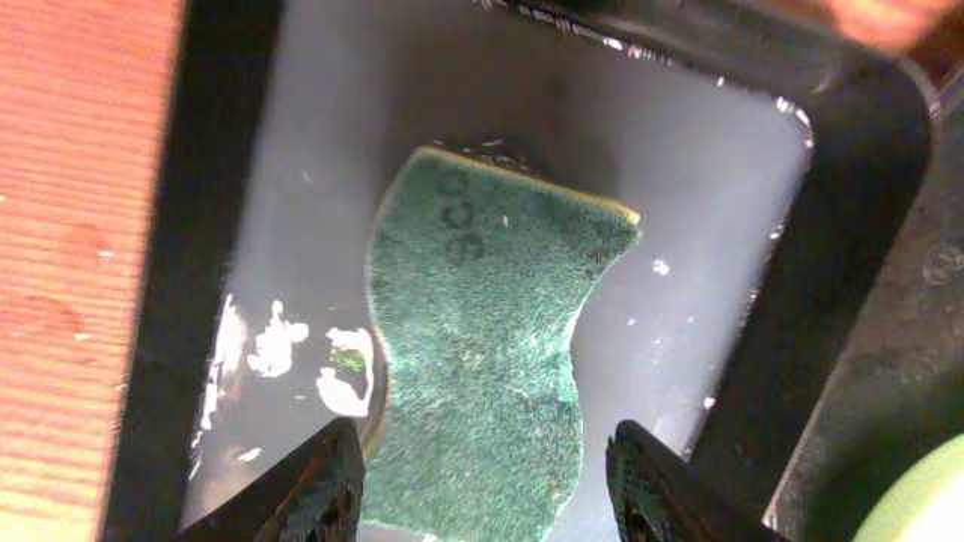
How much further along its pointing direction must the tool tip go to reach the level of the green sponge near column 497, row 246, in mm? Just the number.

63

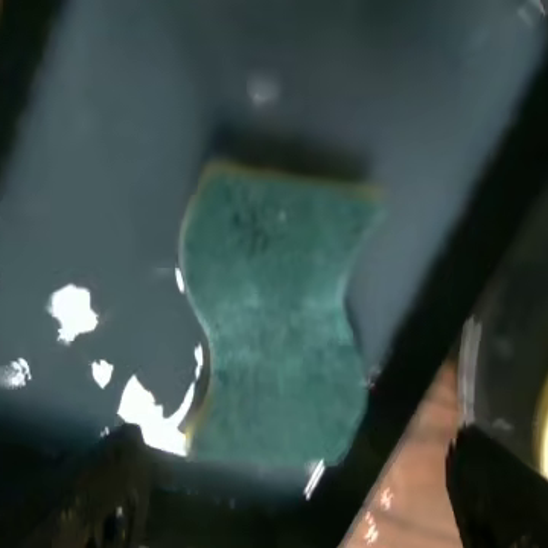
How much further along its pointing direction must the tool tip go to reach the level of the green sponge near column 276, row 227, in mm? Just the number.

96

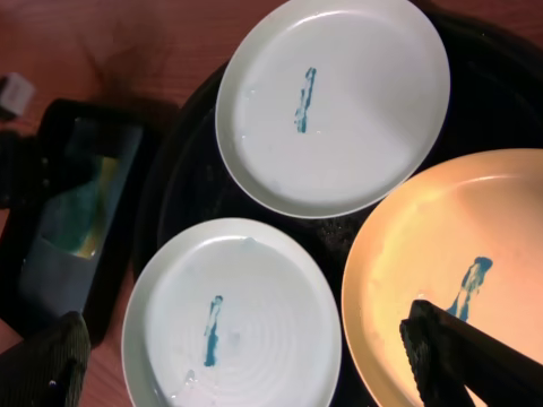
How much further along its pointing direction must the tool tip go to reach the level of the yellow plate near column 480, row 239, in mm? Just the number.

128

